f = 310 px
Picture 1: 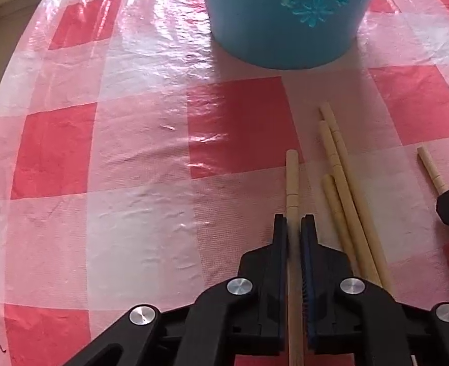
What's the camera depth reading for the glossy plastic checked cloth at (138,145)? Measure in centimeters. Approx. 15.7 cm.
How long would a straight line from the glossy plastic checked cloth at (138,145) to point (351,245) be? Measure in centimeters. Approx. 11.3 cm.
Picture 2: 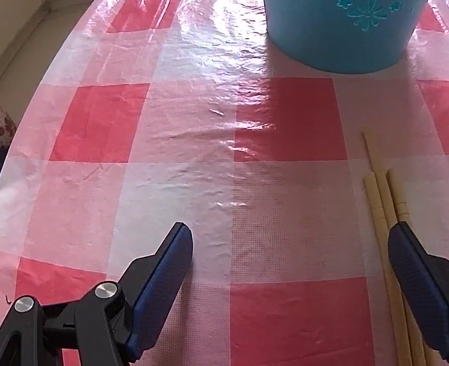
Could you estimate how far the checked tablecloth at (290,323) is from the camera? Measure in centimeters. Approx. 11.0 cm.
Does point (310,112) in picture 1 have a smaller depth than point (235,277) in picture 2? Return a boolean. False
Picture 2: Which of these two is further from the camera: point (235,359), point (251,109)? Point (251,109).
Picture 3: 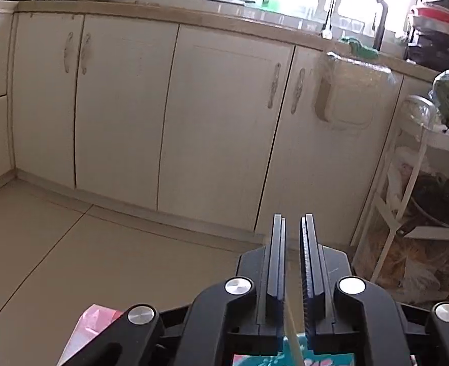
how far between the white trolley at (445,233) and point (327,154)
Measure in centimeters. Approx. 46.3 cm.
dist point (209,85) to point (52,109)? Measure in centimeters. Approx. 63.5 cm.
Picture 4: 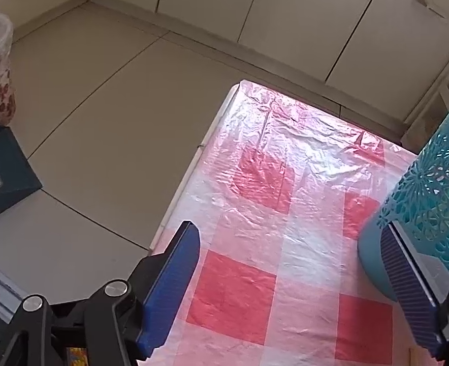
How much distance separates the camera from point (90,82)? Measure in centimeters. Approx. 90.5 cm.
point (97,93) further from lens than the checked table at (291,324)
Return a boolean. True
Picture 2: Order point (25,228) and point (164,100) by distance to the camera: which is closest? Point (25,228).
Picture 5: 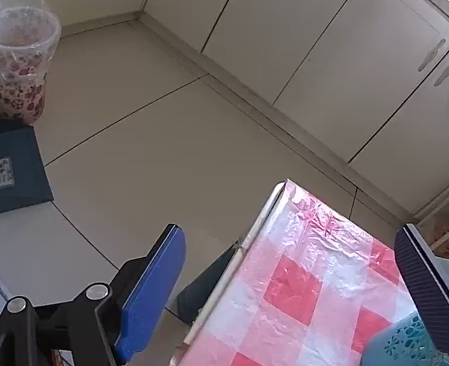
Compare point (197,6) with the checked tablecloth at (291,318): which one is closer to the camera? The checked tablecloth at (291,318).
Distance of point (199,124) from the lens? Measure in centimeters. Approx. 105.3 cm.
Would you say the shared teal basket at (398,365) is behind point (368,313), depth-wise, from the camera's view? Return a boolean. False
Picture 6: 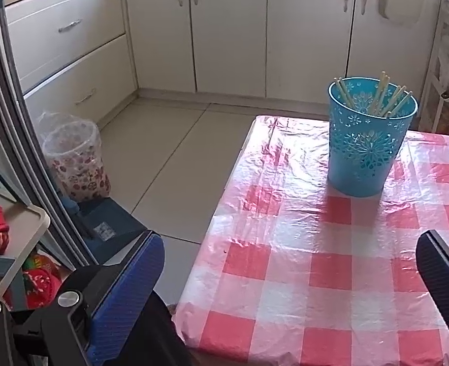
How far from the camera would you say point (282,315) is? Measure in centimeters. Approx. 33.8 cm.
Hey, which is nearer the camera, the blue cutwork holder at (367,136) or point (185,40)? The blue cutwork holder at (367,136).
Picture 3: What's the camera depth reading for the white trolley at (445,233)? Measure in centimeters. Approx. 76.5 cm.
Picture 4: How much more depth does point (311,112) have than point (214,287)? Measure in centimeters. Approx. 14.7 cm.
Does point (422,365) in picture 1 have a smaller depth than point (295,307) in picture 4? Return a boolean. True
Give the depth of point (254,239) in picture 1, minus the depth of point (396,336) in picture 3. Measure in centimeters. 7.5 cm.
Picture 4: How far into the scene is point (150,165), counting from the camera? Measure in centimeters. Approx. 79.3 cm.
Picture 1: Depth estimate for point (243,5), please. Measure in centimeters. Approx. 13.5 cm.
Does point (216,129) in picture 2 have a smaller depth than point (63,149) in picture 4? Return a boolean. True
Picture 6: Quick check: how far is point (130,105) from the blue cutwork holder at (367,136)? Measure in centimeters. Approx. 152.2 cm.
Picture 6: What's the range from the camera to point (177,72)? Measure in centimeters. Approx. 153.4 cm.
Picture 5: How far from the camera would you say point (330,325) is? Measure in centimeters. Approx. 27.3 cm.
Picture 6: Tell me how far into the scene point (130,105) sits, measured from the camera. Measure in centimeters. Approx. 167.2 cm.
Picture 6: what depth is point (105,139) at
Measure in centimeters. Approx. 144.8 cm.
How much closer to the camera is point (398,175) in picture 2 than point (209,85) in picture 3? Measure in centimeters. 81.3 cm.
